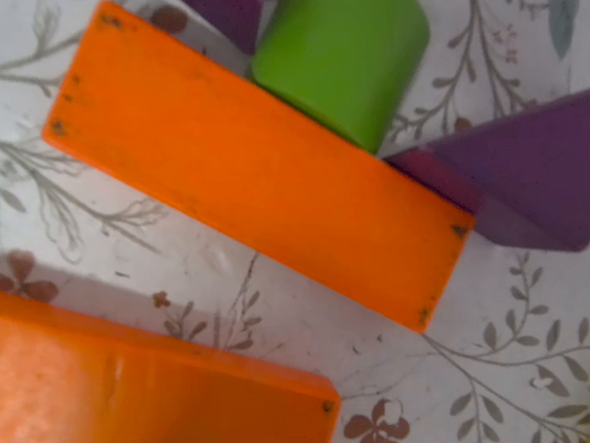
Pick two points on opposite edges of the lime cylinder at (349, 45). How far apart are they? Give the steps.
True span ~ 3.2 cm
Edges: (276, 11), (412, 75)
Apparent span = sqrt((412 - 276)**2 + (75 - 11)**2) = 150 px
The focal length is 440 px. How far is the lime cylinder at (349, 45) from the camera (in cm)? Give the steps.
Distance from the camera = focal length * true span / apparent span = 440 * 3.2 / 150 = 9.4 cm
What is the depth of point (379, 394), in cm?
11.8
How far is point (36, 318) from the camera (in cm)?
9.1
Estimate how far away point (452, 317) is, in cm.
12.0
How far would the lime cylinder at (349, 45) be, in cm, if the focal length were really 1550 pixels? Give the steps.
Distance from the camera = focal length * true span / apparent span = 1550 * 3.2 / 150 = 33.1 cm
